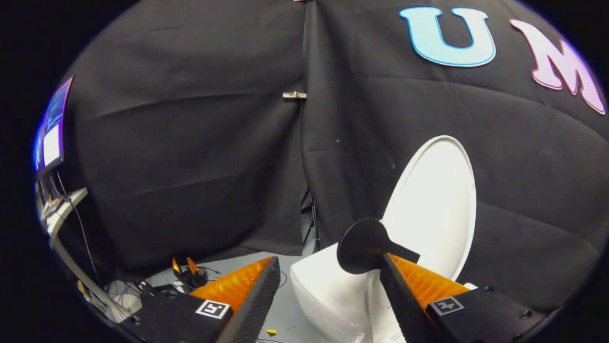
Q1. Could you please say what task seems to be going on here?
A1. The gripper seems to be working with a black, round-ended object at a white, toilet-like fixture.

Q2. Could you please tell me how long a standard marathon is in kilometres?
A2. A standard marathon is about 42.195 kilometres long.

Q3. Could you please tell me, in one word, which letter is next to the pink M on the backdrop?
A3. U

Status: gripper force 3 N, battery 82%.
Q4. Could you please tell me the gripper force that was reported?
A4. The reported gripper force is 3 N.

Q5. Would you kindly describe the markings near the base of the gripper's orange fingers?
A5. There are small square tags with black-and-white patterns on them.

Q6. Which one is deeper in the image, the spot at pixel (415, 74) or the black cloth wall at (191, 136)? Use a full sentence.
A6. From the camera's viewpoint, the farther of the black cloth wall at (191, 136) and the spot at pixel (415, 74) is the black cloth wall at (191, 136).

